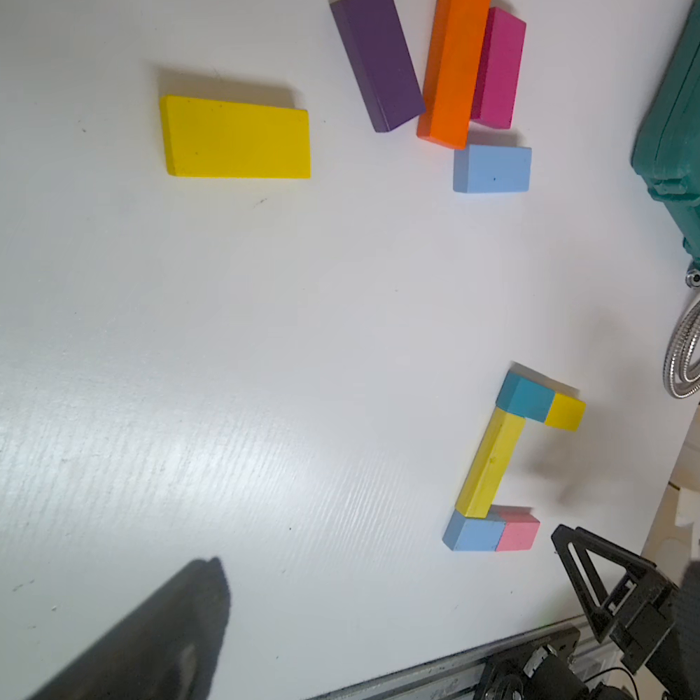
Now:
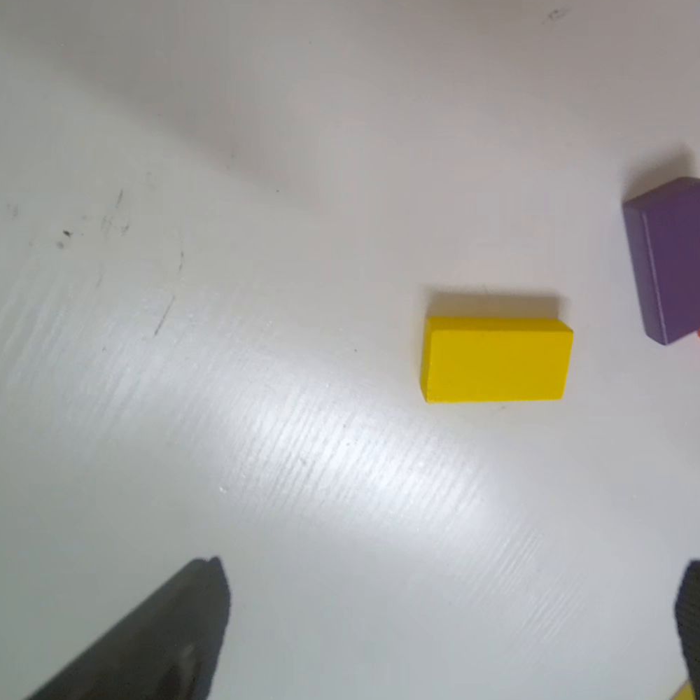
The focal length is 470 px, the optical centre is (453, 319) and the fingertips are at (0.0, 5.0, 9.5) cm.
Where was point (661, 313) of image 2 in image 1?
[379, 103]
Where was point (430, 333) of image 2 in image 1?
[167, 107]
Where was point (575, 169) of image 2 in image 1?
out of view
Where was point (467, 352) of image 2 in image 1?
[210, 127]
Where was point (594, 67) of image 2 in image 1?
out of view
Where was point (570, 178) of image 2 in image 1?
out of view
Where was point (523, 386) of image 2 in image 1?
[270, 164]
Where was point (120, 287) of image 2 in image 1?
out of view
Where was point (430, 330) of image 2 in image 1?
[165, 104]
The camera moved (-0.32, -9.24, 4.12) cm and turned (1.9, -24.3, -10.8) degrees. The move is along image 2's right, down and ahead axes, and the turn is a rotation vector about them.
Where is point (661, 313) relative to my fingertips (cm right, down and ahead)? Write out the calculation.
Same point in image 1: (379, 103)
Lens distortion: small, but non-square pixels can throw off triangulation
Depth ≈ 19.8 cm
Right of the camera = (x - centre x) × depth / focal length = (661 - 453) × 19.8 / 470 = 8.8 cm
Down from the camera = (y - centre y) × depth / focal length = (313 - 319) × 19.8 / 470 = -0.3 cm
From the fingertips = (right, down, depth) - fingertips = (8.8, -0.3, 19.8) - (0.0, 5.0, 9.5) = (8.8, -5.3, 10.3) cm
If I closed now, would that point be between the fingertips? no
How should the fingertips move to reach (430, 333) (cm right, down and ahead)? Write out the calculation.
Same point in image 1: (167, 107)
Lens distortion: small
Corrected for the turn = (167, 107) rotated by (-1.9, 24.3, 10.8) degrees = (431, 125)
Shift in y = 125 - 333 = -208 px
Pixels from centre = 125 - 319 = -194 px
Depth = (focal length × move down - pixels from centre × move ahead) / shift = (470 × (-9.24) - (-194) × 4.12) / (-208) = (-4342.8 - (-799.28)) / (-208) = -3543.52 / (-208) = 17.0 cm
Right of the camera = (x - centre x) × depth / focal length = (430 - 453) × 17.0 / 470 = -0.8 cm
Down from the camera = (y - centre y) × depth / focal length = (333 - 319) × 17.0 / 470 = 0.5 cm
From the fingertips = (right, down, depth) - fingertips = (-0.8, 0.5, 17.0) - (0.0, 5.0, 9.5) = (-0.8, -4.5, 7.5) cm
If I closed now, would that point be between the fingertips? no
